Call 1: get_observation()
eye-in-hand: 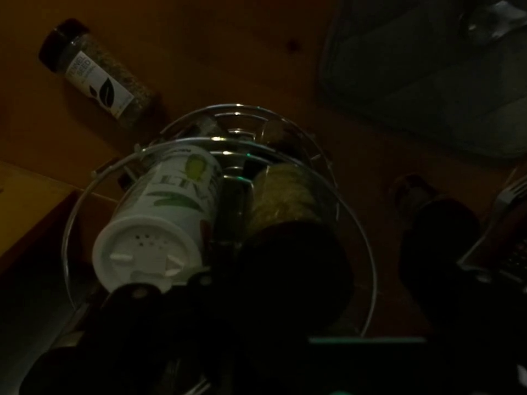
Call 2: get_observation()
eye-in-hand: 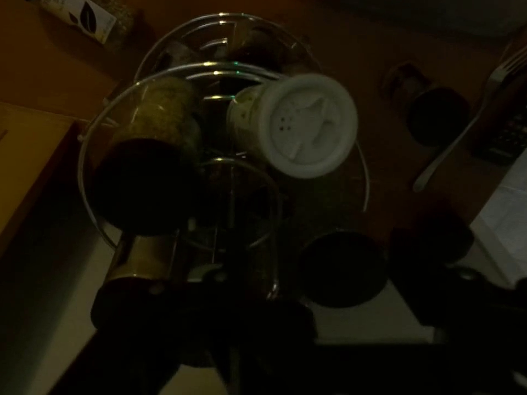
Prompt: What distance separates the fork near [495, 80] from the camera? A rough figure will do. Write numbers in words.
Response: Sixteen inches

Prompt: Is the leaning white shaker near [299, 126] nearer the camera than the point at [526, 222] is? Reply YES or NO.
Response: YES

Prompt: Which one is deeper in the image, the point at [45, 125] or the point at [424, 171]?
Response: The point at [424, 171]

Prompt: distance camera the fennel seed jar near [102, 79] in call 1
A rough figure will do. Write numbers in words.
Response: Twelve inches

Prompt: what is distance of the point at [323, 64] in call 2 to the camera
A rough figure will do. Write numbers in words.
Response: Fifteen inches

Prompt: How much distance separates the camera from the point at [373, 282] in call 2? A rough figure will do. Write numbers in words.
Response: Eight inches

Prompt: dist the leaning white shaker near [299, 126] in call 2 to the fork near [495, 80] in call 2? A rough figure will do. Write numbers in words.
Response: Thirteen inches

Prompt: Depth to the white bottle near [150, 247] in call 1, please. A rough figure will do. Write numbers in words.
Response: Six inches

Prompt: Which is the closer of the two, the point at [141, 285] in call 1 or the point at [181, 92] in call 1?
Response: The point at [141, 285] in call 1

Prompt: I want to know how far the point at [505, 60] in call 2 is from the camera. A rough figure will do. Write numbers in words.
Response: Fifteen inches

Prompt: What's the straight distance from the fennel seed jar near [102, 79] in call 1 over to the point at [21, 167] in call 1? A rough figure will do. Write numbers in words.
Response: Six inches

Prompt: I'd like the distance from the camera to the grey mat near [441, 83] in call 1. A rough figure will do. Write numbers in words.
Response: Fourteen inches

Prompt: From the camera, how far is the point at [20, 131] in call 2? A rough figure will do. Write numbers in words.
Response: Fourteen inches

